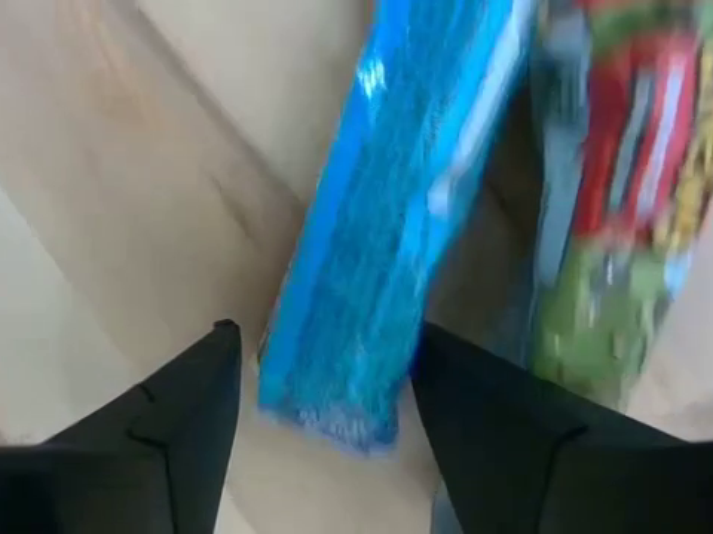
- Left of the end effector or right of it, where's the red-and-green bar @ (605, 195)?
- Right!
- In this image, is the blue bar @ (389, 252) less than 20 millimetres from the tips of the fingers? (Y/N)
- N.
